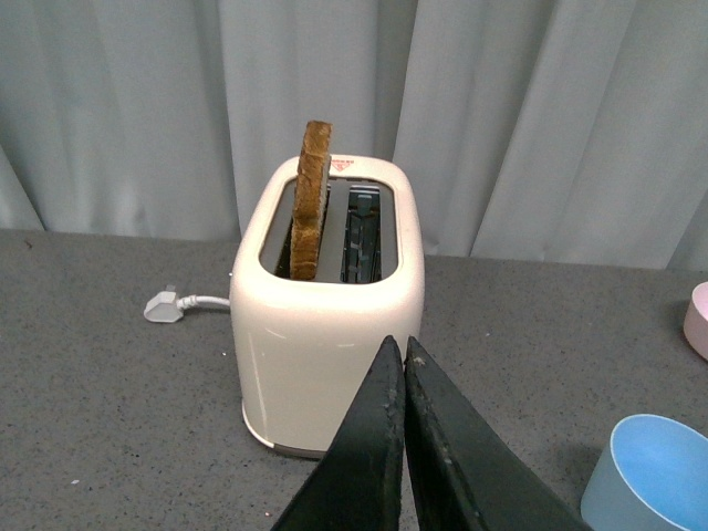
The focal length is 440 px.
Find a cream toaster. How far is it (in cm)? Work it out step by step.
Pixel: (308, 336)
Edges: (231, 305), (422, 305)
Apparent size = 422 - 231 = 191 px
Actual size ~ 11.8 cm
Distance = focal length * actual size / apparent size = 440 * 11.8 / 191 = 27.2 cm
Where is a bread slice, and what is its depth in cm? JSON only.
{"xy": [313, 168], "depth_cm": 24.7}
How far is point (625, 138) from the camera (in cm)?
48.5
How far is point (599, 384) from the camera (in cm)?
42.8
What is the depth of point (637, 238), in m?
0.561
